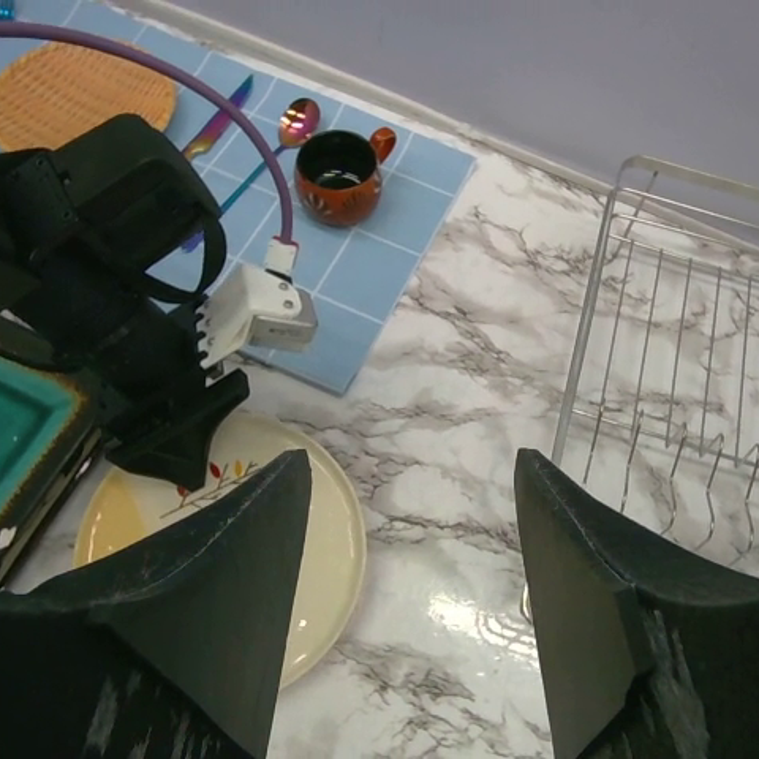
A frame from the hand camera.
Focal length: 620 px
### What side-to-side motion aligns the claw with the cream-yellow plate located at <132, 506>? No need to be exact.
Left by 0.22 m

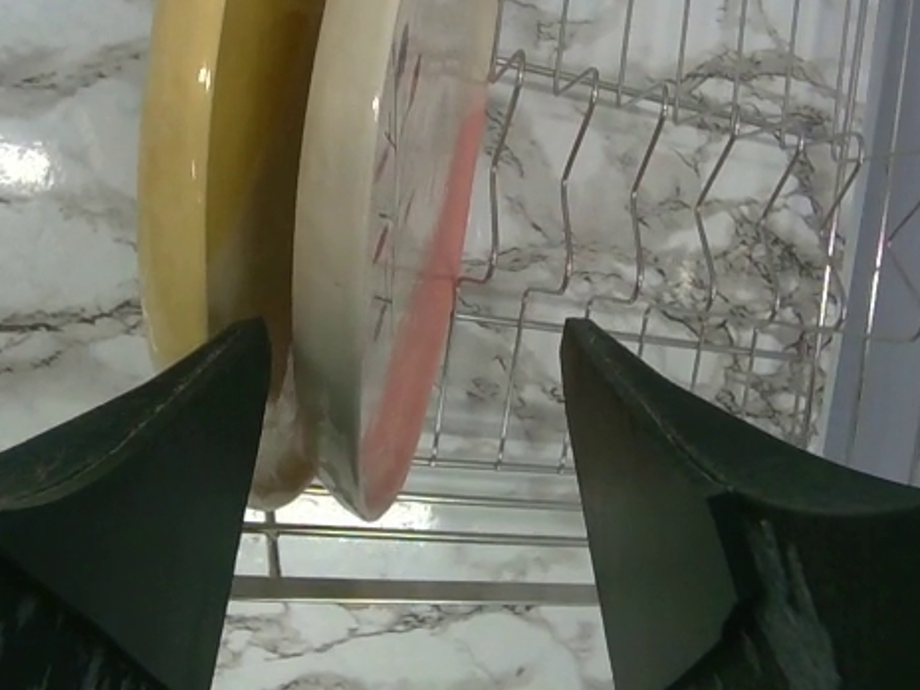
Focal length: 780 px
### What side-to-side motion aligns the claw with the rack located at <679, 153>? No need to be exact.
Right by 0.12 m

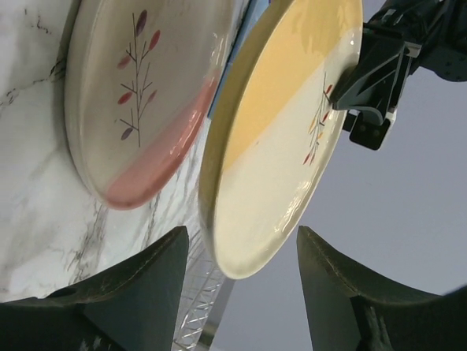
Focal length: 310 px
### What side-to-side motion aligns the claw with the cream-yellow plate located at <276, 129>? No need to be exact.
Right by 0.02 m

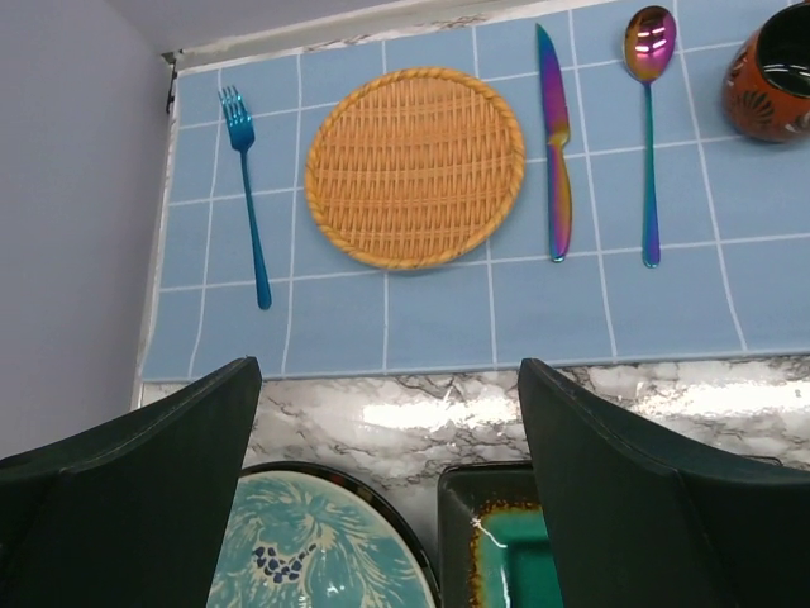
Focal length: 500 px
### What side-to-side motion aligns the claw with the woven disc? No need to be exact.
Right by 0.01 m

